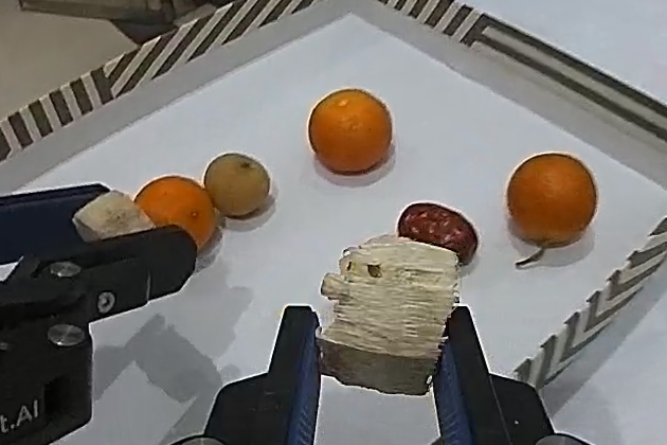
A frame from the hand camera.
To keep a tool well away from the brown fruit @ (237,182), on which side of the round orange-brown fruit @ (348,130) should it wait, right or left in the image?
Right.
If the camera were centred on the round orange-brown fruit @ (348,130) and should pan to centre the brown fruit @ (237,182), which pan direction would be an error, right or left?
Right.
